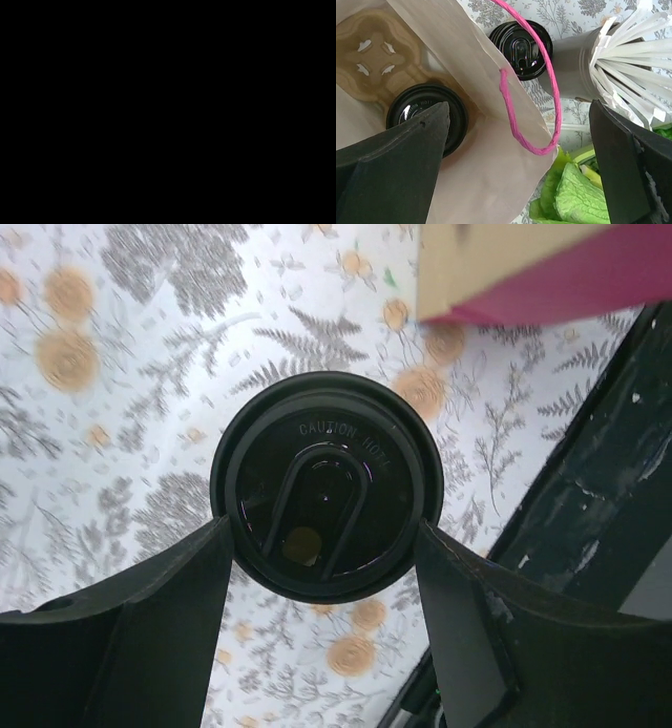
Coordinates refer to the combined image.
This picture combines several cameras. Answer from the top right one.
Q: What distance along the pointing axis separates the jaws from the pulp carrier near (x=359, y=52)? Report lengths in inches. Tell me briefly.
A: To be level with the pulp carrier near (x=359, y=52), the gripper must still advance 6.9 inches.
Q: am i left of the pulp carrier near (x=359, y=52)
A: No
